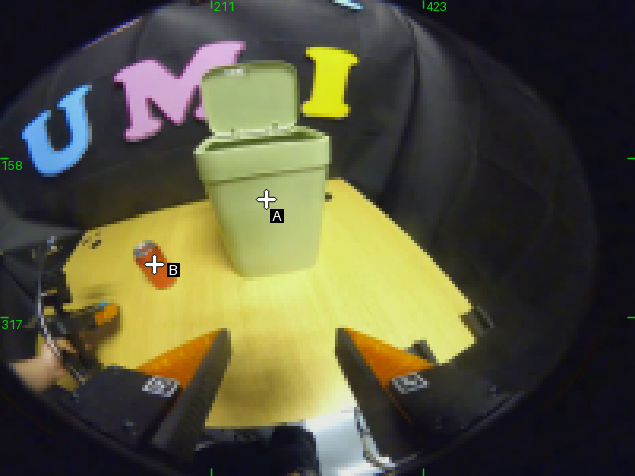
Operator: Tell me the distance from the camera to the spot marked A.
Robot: Estimated at 0.31m.
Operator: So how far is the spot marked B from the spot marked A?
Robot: Straight line: 0.27m.
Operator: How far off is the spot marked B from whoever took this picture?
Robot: Estimated at 0.32m.
